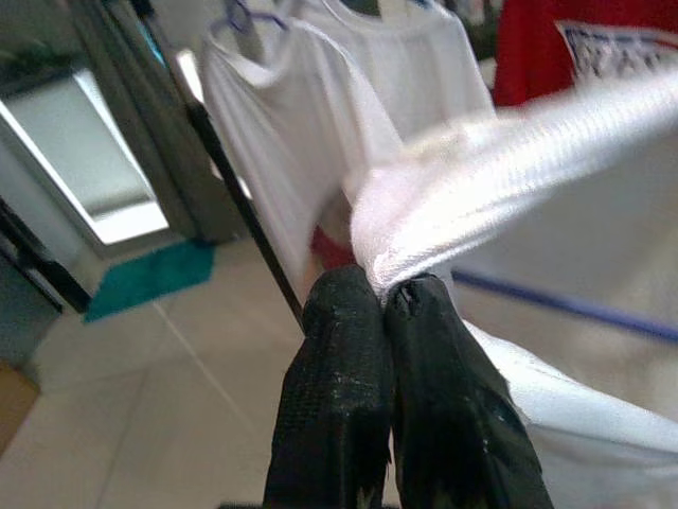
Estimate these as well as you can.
**Compare the depth of point (379, 141) and point (113, 33). Which is farther?**
Point (113, 33).

**Compare the depth of point (278, 46) and point (292, 375). Which is farther?**
Point (278, 46).

**Compare the depth of point (259, 28) and point (561, 37). Which is farther?**
Point (561, 37).

**Find the distance between point (387, 262) and the camera.**
8.1cm.

